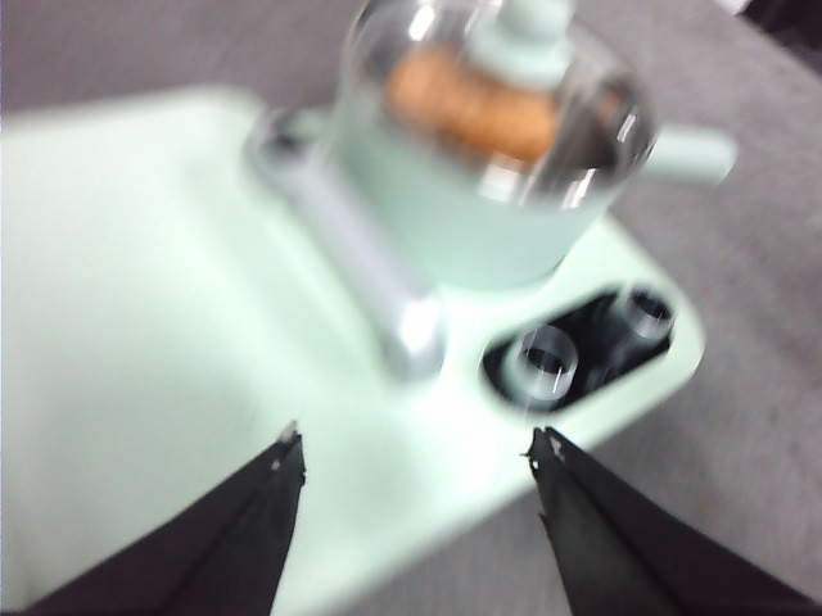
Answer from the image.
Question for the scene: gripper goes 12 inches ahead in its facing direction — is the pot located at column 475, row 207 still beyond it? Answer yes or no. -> no
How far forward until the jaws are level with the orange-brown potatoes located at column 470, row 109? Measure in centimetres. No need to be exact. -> Only counting the approach direction, the orange-brown potatoes located at column 470, row 109 is forward of the fingertip plane by 19 centimetres.
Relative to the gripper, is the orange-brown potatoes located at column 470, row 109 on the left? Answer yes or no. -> no
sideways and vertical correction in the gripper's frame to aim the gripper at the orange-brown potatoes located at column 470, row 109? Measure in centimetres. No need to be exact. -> The sideways and vertical offset from the gripper's axis to the orange-brown potatoes located at column 470, row 109 is 2 centimetres to the right and 6 centimetres up.
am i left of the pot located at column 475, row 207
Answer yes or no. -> yes
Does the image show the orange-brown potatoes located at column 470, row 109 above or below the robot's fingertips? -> The orange-brown potatoes located at column 470, row 109 appears above the robot's fingertips in the image.
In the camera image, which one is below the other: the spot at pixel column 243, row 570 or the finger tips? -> In the camera image, the spot at pixel column 243, row 570 is below the finger tips.
